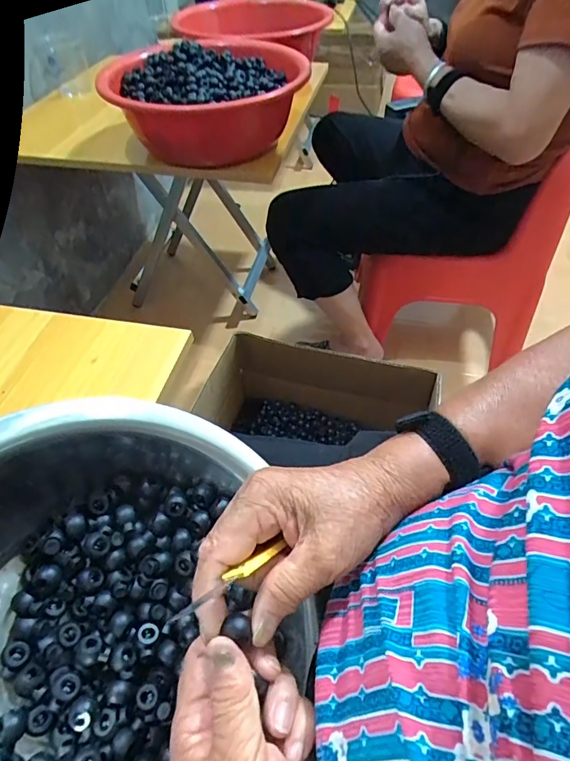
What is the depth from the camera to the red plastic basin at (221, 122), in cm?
75.3
